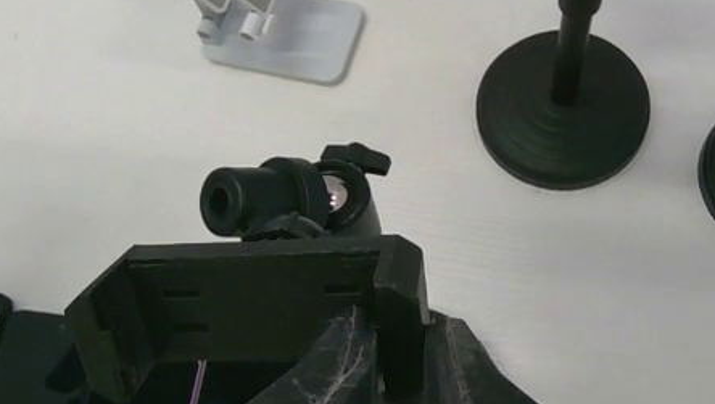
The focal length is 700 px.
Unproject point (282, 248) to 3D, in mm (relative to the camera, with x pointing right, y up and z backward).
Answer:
(-15, -10, -148)

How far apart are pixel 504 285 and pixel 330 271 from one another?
0.297 metres

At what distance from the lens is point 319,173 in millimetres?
208

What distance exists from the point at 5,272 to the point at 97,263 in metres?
0.067

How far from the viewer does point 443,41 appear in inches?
19.42

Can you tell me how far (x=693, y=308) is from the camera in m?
0.396

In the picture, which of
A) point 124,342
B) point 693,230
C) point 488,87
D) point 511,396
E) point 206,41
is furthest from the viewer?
point 206,41

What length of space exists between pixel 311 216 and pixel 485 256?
0.254m

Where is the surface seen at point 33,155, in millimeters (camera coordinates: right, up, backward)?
(-235, 33, -525)

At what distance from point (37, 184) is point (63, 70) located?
0.306ft

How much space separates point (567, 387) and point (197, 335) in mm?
298

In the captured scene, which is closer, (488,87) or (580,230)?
(580,230)

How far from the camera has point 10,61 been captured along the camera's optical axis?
0.561 metres

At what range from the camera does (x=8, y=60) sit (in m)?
0.561

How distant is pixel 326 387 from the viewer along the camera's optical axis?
96mm

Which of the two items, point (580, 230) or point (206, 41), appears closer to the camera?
point (580, 230)

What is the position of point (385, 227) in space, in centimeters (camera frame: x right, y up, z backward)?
(1.9, -1.7, -45.2)

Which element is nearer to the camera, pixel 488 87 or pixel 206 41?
pixel 488 87

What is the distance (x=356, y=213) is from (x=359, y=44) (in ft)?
1.021

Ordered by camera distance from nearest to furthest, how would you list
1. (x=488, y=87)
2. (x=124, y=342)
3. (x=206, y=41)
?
(x=124, y=342)
(x=488, y=87)
(x=206, y=41)

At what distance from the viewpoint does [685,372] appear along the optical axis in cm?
38.3

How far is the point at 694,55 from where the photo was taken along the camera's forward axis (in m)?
0.453

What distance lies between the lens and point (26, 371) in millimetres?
456
